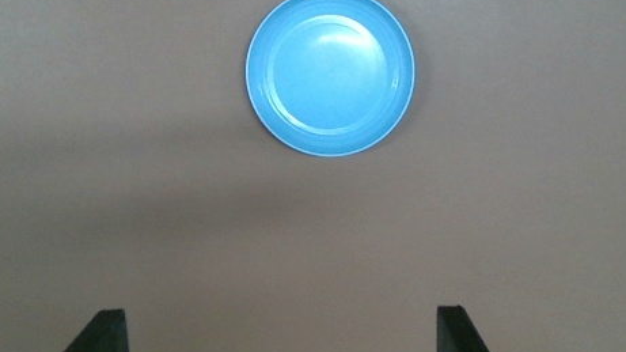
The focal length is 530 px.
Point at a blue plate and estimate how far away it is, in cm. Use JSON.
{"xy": [332, 60], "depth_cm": 62.9}
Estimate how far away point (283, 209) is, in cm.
66.5
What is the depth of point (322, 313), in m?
0.684
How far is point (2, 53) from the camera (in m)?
0.650
